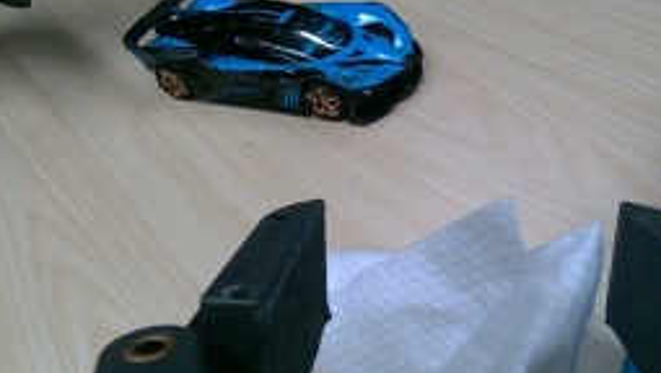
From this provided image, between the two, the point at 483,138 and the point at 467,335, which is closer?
the point at 467,335

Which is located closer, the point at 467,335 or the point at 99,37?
the point at 467,335

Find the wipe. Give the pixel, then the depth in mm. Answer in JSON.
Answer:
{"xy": [475, 278], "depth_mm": 162}

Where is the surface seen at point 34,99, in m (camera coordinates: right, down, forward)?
(-0.167, -0.050, 0.352)

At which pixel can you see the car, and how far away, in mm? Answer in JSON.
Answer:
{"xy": [281, 47], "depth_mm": 276}

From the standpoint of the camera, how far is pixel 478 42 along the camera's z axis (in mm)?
287

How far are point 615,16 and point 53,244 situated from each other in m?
0.287

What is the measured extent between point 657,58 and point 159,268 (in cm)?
23.7

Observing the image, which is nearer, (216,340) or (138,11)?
(216,340)

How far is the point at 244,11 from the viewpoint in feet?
0.961

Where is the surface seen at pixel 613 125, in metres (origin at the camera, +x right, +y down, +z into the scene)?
(0.118, -0.026, 0.222)

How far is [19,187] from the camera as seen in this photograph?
293mm

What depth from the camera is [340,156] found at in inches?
9.89

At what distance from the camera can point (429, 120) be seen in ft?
0.831

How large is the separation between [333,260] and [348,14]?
139 millimetres

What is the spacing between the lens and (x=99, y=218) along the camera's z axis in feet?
0.858

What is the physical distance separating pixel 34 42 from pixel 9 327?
0.809 feet

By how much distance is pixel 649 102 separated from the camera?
0.742 ft

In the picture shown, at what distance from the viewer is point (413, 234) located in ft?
0.689
